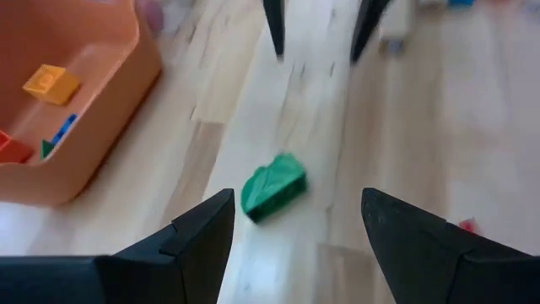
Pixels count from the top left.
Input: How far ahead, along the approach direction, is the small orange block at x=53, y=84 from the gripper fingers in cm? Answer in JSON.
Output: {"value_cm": 17.3}
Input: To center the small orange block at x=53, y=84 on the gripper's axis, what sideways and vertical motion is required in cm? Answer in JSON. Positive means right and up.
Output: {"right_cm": -22.4, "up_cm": 3.0}
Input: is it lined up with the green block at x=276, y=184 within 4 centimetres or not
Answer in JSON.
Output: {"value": true}
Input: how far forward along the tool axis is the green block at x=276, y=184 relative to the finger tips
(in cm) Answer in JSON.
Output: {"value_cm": 6.3}
